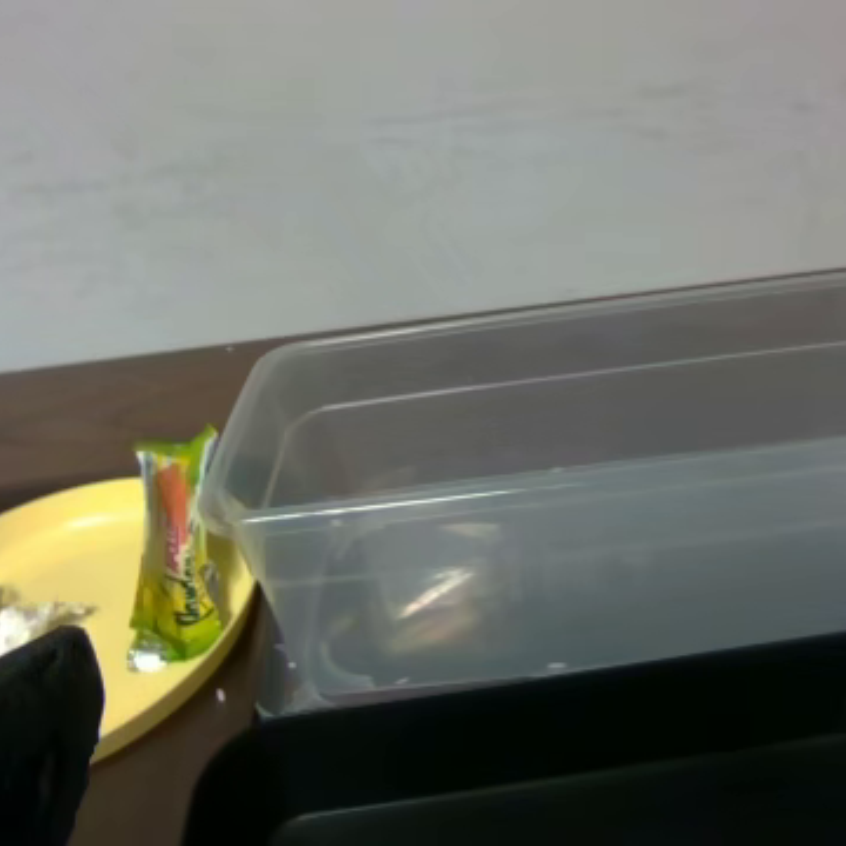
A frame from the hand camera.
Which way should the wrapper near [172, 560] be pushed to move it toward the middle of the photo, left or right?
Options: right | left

right

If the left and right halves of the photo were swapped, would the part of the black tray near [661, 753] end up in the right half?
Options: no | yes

no

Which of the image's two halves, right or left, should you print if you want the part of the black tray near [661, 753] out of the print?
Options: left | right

left

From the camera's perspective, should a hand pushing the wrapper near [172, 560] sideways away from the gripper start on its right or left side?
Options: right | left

right

